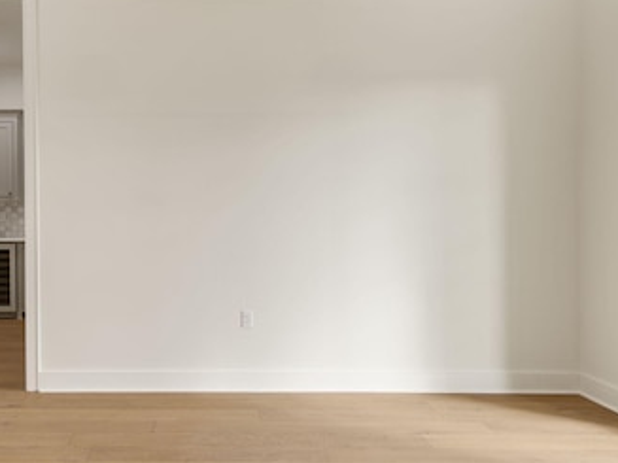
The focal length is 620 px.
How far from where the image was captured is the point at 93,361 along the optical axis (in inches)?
155

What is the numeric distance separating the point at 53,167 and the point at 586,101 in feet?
11.2

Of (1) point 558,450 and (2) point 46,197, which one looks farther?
(2) point 46,197

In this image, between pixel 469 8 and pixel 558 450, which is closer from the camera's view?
pixel 558 450

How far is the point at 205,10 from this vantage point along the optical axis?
3.92 metres

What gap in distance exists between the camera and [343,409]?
146 inches

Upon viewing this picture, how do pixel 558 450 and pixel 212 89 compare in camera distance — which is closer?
pixel 558 450

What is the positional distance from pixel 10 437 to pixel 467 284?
2.82 metres

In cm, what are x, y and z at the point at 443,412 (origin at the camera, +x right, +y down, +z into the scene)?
(76, 104, 368)

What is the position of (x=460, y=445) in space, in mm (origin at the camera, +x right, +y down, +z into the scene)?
(738, 1055, 3179)

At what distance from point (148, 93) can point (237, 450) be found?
2248mm

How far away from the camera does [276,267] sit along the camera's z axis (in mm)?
4018

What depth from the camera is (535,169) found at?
4.11 m

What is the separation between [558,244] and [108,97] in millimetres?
3037

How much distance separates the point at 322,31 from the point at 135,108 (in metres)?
1.30

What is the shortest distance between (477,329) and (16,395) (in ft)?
9.70

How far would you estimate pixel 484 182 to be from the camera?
4.10 metres

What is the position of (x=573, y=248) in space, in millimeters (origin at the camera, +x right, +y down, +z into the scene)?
(1683, 106, 4145)

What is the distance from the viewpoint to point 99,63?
12.7 feet

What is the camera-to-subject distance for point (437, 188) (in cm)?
408

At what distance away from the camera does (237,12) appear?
3.94 m
